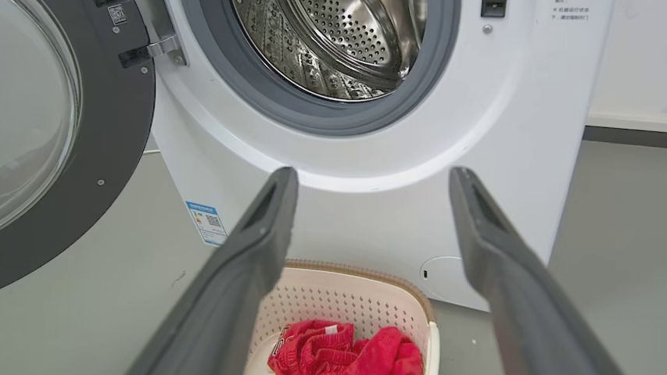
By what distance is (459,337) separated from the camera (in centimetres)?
61.4

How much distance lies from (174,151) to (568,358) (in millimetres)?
670

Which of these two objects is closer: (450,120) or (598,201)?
(450,120)

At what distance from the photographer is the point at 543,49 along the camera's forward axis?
33.1 cm

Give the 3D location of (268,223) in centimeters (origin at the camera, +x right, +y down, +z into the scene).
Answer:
(-1.5, 0.8, 9.4)

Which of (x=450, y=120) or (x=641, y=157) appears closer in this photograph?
(x=450, y=120)

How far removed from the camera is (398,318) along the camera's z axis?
0.560 metres

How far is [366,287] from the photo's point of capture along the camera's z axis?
21.89 inches

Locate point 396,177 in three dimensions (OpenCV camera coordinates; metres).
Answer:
(0.083, -0.013, 0.510)

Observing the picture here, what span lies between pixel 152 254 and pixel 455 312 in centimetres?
63.6

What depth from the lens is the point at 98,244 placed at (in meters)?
0.924

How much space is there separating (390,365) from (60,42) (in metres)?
0.537

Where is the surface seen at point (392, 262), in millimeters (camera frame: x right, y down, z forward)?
(92, 118, 611)

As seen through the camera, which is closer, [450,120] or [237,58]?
[450,120]

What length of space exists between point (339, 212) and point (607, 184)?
2.112ft

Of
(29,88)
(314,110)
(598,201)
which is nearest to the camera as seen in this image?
(29,88)

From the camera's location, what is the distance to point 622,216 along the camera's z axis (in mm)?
742

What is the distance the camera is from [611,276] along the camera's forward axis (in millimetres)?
645

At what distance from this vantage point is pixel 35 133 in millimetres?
439

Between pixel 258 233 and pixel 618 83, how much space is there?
1033mm

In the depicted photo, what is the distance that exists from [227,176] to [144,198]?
0.519m

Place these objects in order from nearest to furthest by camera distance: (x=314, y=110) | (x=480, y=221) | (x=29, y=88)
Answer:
(x=480, y=221)
(x=29, y=88)
(x=314, y=110)

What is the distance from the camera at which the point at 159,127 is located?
62.8 cm
